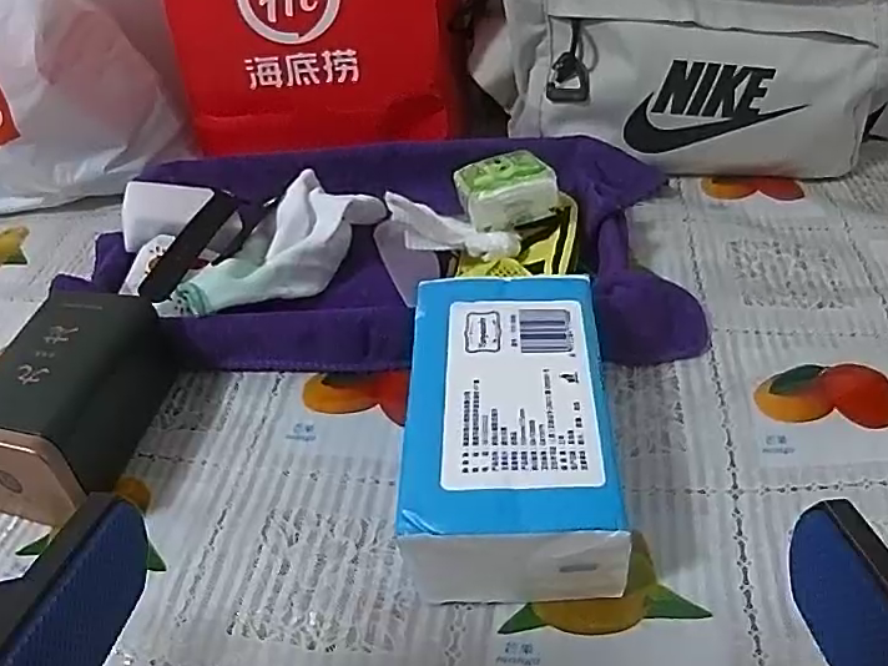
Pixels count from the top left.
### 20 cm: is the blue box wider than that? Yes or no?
no

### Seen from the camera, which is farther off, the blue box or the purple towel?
the purple towel

